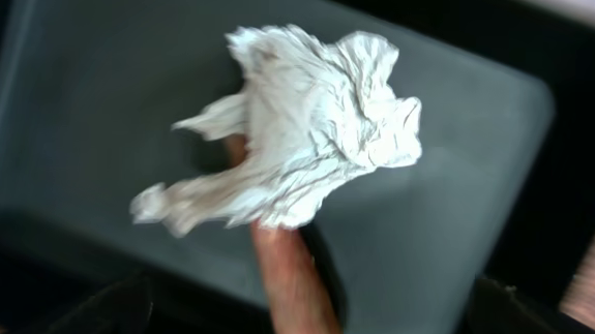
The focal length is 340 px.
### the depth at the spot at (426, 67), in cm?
15.0 cm from the camera.

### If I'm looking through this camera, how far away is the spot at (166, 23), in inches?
It's 6.3 in away.

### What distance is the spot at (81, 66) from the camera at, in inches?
It's about 6.6 in away.

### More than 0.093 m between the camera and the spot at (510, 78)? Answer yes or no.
yes

